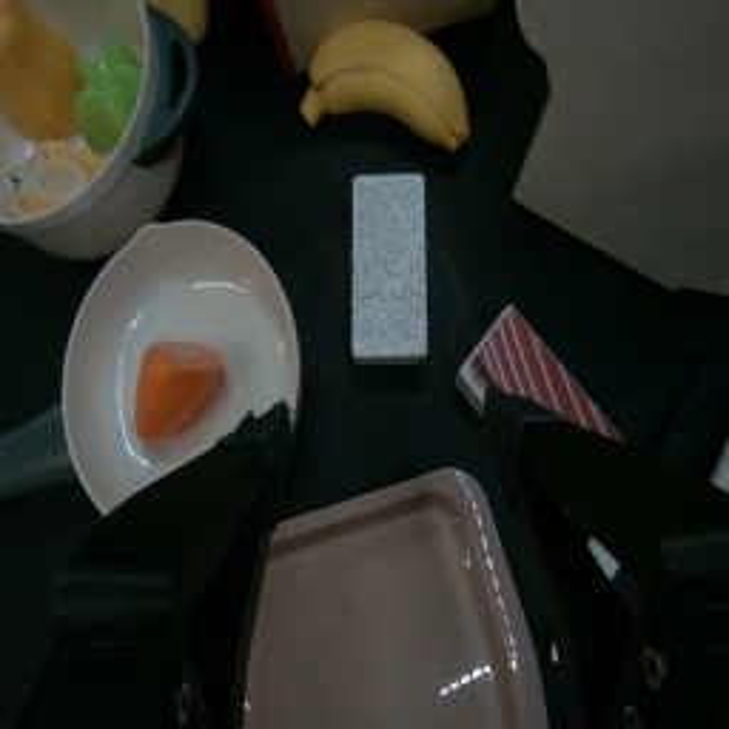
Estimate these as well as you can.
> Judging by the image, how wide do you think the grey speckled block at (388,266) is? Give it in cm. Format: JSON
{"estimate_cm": 3.2}
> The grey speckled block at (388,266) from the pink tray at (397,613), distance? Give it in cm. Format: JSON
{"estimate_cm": 11.1}
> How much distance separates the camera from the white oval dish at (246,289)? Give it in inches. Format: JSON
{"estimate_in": 8.1}
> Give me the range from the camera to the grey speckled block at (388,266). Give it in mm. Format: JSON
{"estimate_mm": 197}
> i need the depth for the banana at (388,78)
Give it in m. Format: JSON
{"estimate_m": 0.200}
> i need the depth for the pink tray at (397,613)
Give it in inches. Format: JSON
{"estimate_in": 7.3}
